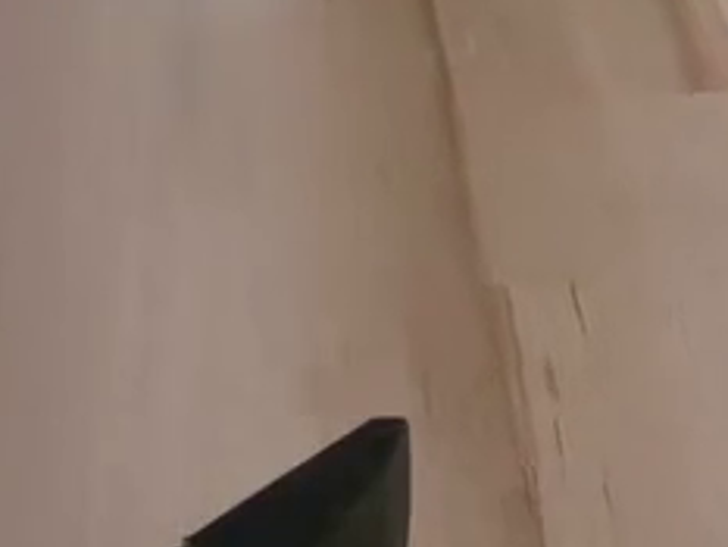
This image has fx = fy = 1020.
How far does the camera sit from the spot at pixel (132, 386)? Roughly 0.228 m from the viewpoint.
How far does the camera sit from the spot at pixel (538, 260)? Roughly 0.252 m from the viewpoint.
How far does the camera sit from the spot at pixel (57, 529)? Roughly 0.209 m from the viewpoint.
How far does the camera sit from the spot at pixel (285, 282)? Roughly 0.246 m from the viewpoint.
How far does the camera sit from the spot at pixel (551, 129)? Roughly 0.279 m from the viewpoint.
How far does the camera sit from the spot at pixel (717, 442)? Roughly 0.223 m from the viewpoint.
